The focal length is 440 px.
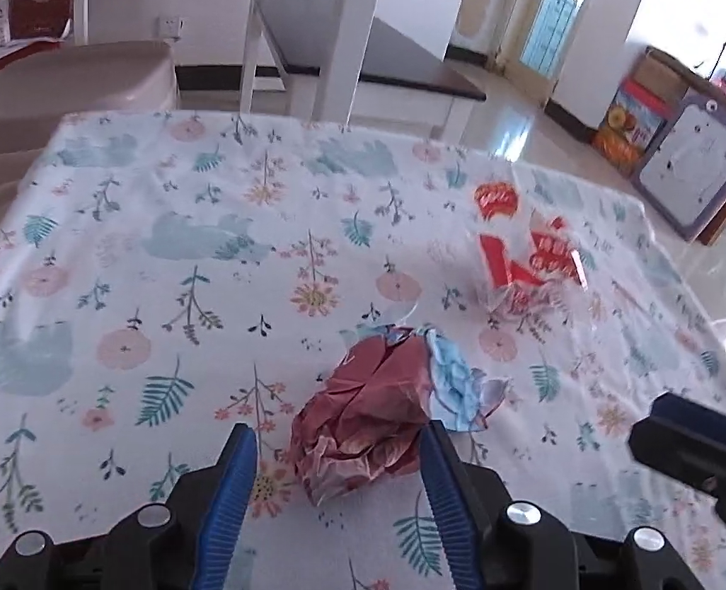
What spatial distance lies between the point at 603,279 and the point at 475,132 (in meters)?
1.737

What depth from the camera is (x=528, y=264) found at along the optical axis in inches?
8.06

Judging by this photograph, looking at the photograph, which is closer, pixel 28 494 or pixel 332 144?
pixel 28 494

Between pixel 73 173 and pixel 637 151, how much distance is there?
97.03 inches

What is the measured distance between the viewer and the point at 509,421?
0.177 metres

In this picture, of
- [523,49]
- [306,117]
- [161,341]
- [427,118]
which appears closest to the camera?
[161,341]

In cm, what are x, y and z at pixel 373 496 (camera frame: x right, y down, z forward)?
(0.4, 7.0, 14.0)

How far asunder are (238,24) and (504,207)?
5.255 feet

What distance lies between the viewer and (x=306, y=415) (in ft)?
0.433

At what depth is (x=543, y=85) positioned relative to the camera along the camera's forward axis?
255.0 centimetres

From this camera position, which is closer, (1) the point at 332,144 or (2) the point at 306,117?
(1) the point at 332,144

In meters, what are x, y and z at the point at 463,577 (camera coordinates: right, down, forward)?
(0.020, 0.054, 0.070)

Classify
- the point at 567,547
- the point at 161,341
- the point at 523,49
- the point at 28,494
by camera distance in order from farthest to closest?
the point at 523,49 > the point at 161,341 > the point at 28,494 > the point at 567,547

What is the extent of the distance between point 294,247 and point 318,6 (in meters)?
1.069

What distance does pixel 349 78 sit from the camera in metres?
0.492

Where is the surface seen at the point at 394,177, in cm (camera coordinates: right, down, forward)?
(2.2, -8.1, 29.1)

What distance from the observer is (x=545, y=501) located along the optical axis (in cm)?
15.3

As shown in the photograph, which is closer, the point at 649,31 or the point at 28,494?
the point at 28,494

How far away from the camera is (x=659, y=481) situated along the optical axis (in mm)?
170

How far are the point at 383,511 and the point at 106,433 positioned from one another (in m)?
0.102

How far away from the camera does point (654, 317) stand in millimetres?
267

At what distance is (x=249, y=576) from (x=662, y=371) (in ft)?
0.854

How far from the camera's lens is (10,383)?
127mm
